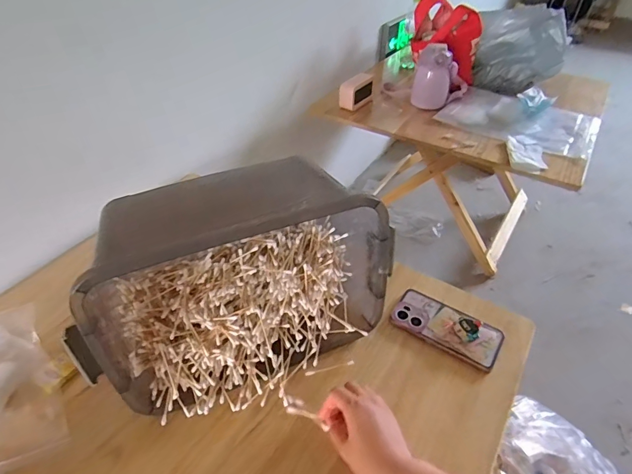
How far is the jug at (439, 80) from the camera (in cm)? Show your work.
Opposite edges: (437, 43), (437, 109)
Real size ≈ 20.3 cm
Size in the image = 109 − 43 = 66 px
Focal length ≈ 400 px
Distance = focal length × real size / size in the image = 400 × 20.3 / 66 = 123.0 cm
